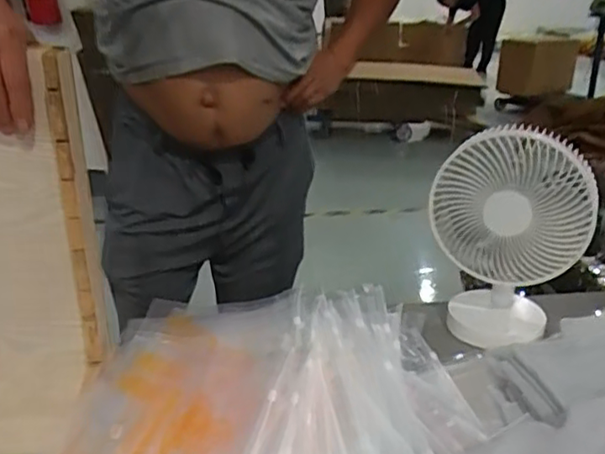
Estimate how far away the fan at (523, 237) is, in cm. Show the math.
Edge pixels: (506, 124), (506, 346)
Real size ≈ 26.9 cm
Apparent size = 346 - 124 = 222 px
Focal length ≈ 640 px
Distance from the camera = focal length × real size / apparent size = 640 × 26.9 / 222 = 77.5 cm
